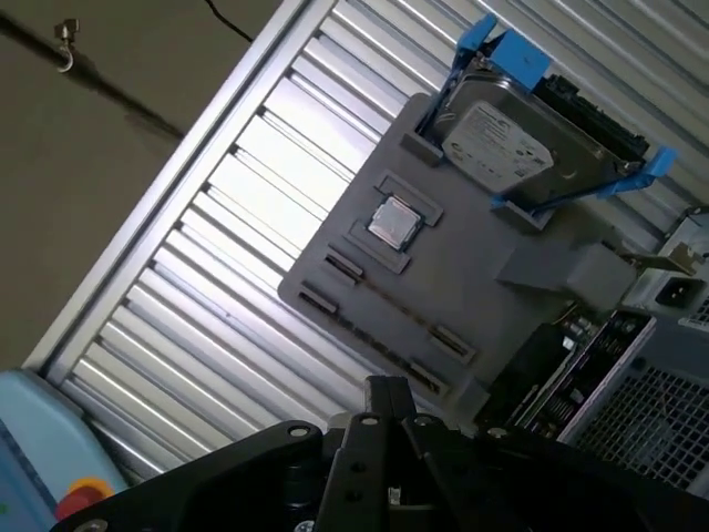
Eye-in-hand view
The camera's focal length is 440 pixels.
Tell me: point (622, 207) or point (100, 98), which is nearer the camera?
point (622, 207)
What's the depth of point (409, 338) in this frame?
36.3cm
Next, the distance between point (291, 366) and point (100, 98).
109.0cm
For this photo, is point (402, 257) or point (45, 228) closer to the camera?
point (402, 257)
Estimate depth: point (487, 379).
36.5cm
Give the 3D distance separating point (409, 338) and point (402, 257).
6.8cm
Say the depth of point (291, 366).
37.3cm
